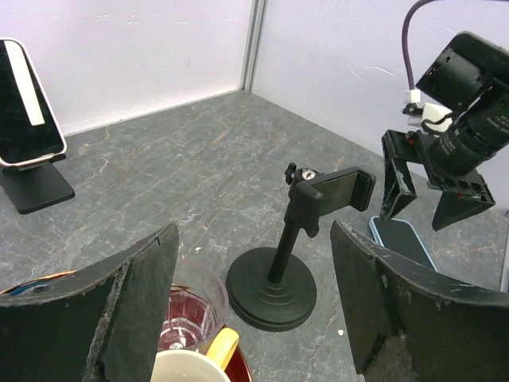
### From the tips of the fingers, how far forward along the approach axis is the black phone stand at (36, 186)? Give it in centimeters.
~20.5 centimeters

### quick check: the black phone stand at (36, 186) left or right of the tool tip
Left

